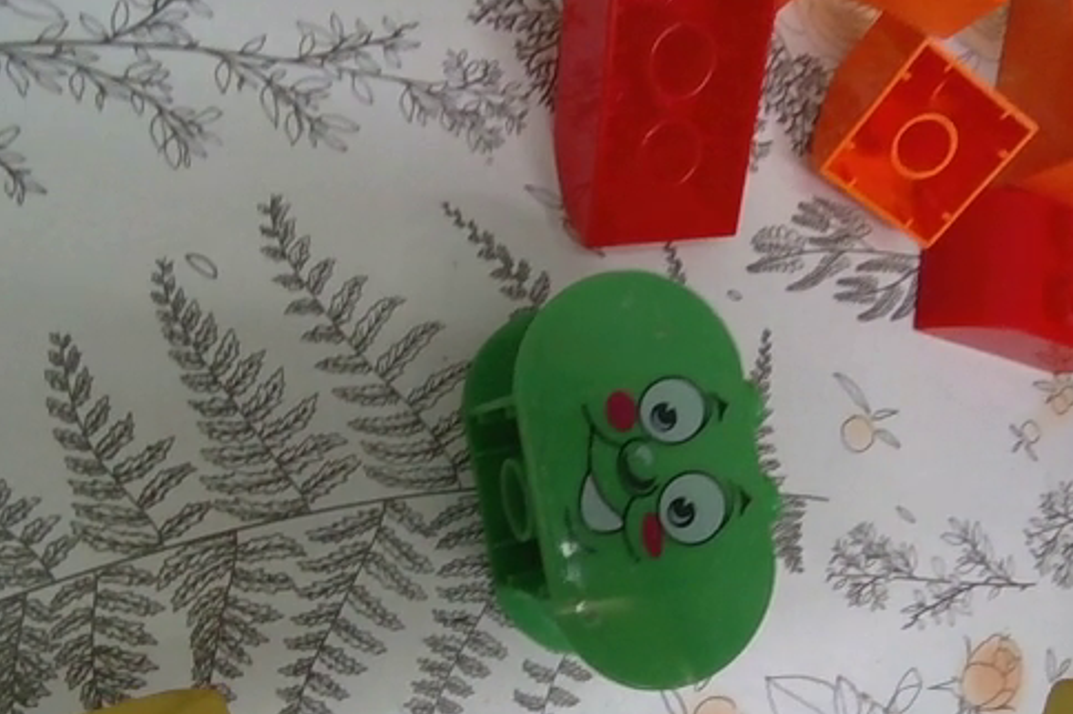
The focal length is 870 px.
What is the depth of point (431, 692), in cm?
14.4
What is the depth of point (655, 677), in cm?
12.7
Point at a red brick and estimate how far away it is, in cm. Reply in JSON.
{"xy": [661, 92], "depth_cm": 14.7}
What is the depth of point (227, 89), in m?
0.139
